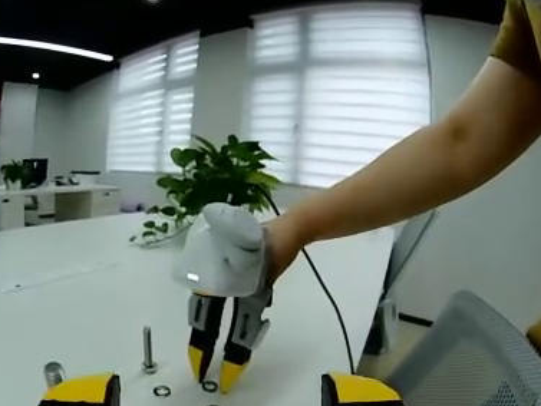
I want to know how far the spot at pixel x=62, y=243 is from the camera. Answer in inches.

approximately 30 inches

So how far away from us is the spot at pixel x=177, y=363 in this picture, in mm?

approximately 322 millimeters

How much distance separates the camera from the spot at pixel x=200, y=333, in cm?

approximately 29 centimeters

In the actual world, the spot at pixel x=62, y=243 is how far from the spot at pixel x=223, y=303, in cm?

approximately 73 centimeters

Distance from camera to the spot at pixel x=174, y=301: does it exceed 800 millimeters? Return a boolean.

false

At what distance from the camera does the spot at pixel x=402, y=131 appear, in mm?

approximately 2069 millimeters

